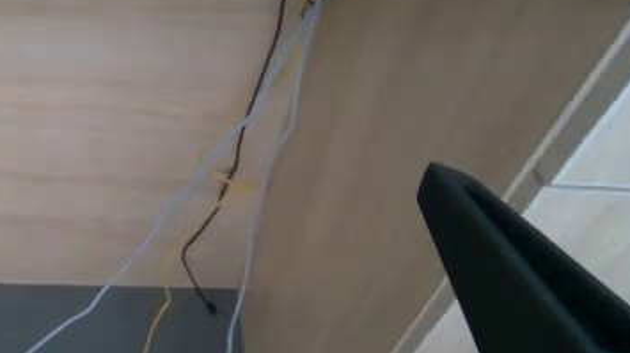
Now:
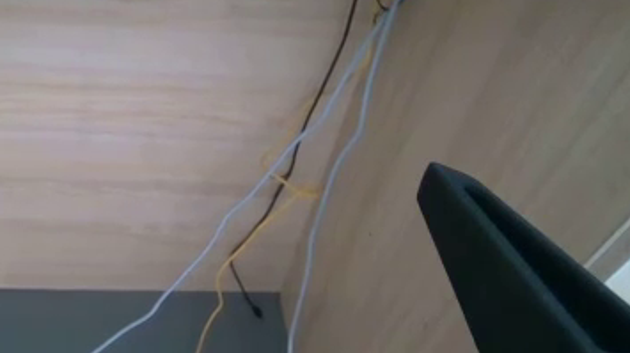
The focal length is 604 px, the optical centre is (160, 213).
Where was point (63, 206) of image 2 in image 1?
[10, 200]
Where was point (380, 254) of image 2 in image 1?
[310, 249]
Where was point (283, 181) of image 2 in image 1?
[222, 177]
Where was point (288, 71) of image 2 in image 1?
[225, 66]
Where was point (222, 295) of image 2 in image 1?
[170, 291]
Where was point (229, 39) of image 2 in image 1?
[163, 33]
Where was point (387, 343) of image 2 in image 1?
[313, 338]
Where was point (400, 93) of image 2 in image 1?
[326, 87]
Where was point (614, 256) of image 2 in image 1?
hidden
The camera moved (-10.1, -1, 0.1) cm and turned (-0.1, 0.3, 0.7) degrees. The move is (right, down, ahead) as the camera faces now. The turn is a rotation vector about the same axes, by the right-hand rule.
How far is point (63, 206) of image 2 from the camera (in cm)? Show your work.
In image 1: (10, 200)
Lens distortion: small
Corrected for the turn = (10, 200) rotated by (0.1, -0.3, -0.7) degrees = (6, 201)
Shift in x = 6 - 63 = -57 px
Pixels from centre = 6 - 160 = -154 px
Depth = (focal length · move right - pixels from centre · move ahead) / shift = (604 · (-10.1) - (-154) · 0.1) / (-57) = (-6100.4 - (-15.4)) / (-57) = -6085 / (-57) = 106.8 cm
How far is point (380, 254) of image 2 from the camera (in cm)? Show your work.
In image 1: (310, 249)
Lens distortion: small
Corrected for the turn = (310, 249) rotated by (0.1, -0.3, -0.7) degrees = (307, 246)
Shift in x = 307 - 380 = -73 px
Pixels from centre = 307 - 160 = 147 px
Depth = (focal length · move right - pixels from centre · move ahead) / shift = (604 · (-10.1) - 147 · 0.1) / (-73) = (-6100.4 - 14.7) / (-73) = -6115.1 / (-73) = 83.8 cm
